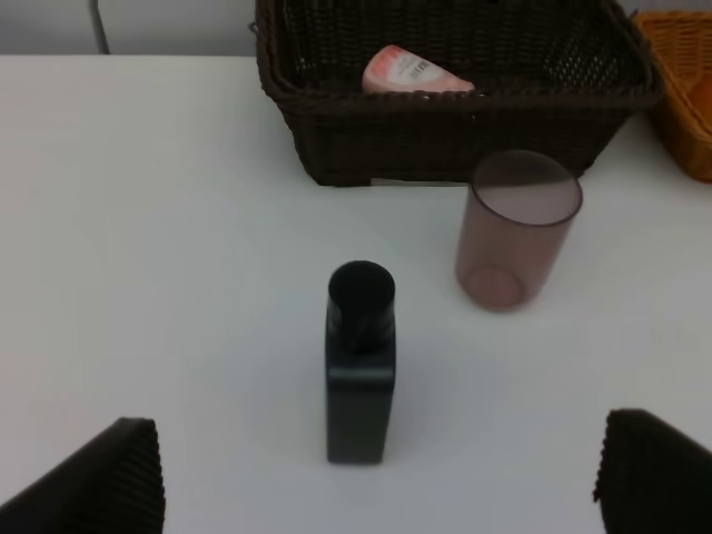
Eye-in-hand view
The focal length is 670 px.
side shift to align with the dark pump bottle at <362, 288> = left: 0.1 inches
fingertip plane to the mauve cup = 12.3 inches
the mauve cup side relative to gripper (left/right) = right
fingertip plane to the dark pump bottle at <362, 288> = 6.6 inches
